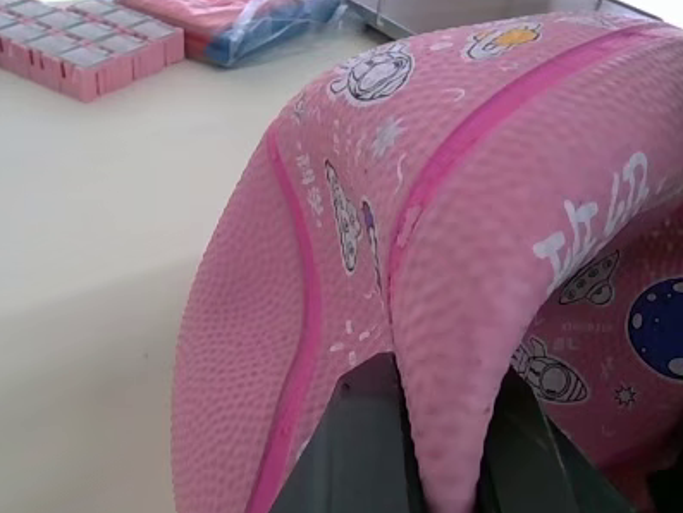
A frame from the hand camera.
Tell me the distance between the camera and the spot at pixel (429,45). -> 113 millimetres
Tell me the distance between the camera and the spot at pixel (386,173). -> 88 millimetres
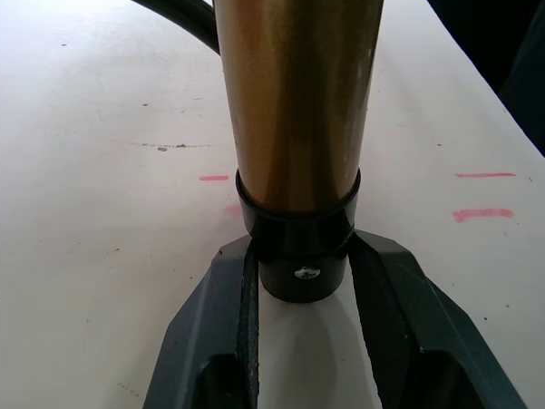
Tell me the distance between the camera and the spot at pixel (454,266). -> 111 millimetres
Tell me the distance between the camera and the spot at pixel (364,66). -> 62 millimetres
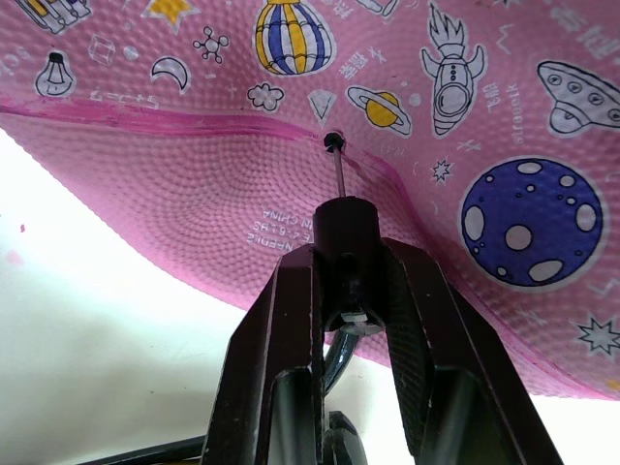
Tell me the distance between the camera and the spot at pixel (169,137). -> 95 millimetres
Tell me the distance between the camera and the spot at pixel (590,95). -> 66 millimetres
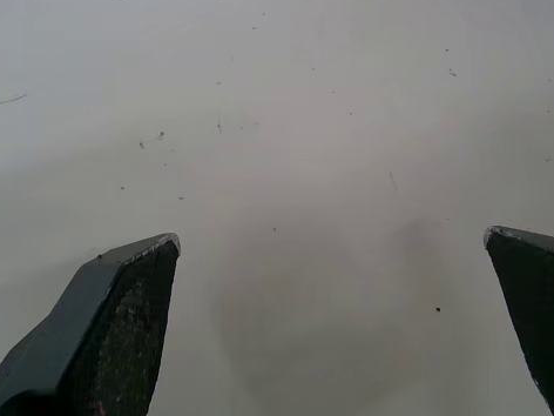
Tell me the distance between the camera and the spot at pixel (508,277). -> 93 millimetres
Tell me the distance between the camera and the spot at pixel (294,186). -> 130 millimetres
